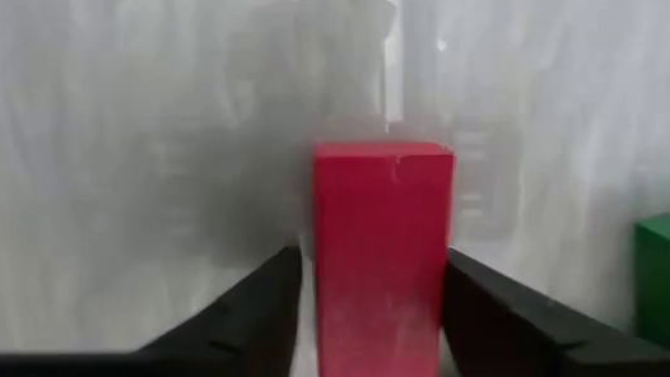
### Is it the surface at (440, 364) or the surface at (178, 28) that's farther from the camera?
The surface at (440, 364)

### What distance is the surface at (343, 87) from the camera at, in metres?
Roughly 0.094 m

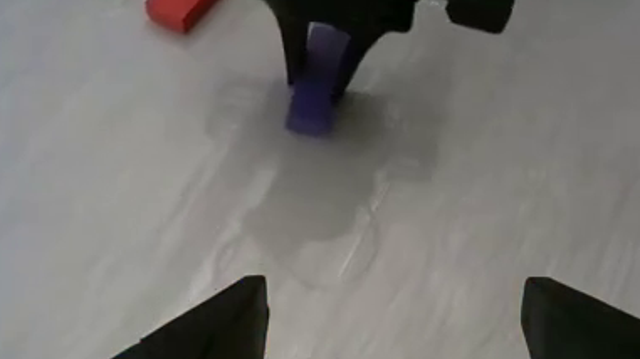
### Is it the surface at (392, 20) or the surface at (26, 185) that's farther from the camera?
The surface at (26, 185)

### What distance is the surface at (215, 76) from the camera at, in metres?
Roughly 0.353 m

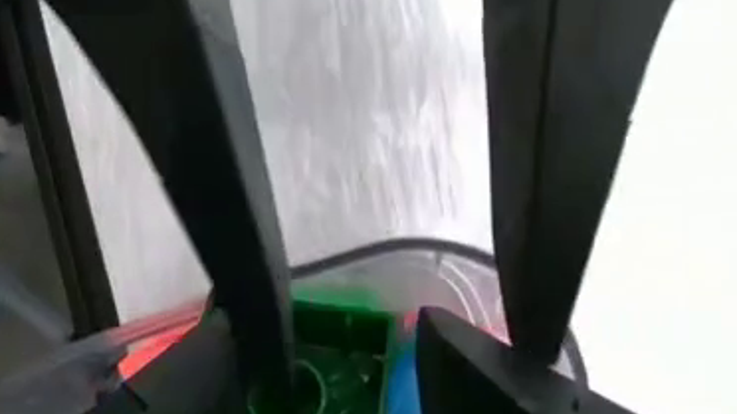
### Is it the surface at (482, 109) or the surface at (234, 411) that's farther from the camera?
The surface at (482, 109)

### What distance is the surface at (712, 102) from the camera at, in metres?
Roughly 0.220 m

